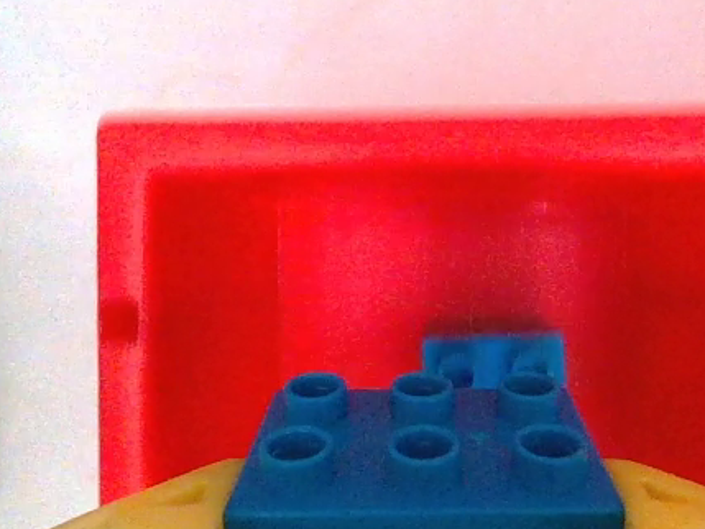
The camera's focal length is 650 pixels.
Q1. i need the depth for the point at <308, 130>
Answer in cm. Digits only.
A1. 10.7

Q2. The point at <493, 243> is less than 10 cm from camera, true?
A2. nope

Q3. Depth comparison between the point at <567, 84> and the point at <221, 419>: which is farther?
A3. point at <567, 84>

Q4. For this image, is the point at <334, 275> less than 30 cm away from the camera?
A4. yep

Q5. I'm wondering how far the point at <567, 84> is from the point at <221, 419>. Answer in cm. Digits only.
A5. 12.6

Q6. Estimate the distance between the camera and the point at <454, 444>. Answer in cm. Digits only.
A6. 8.0

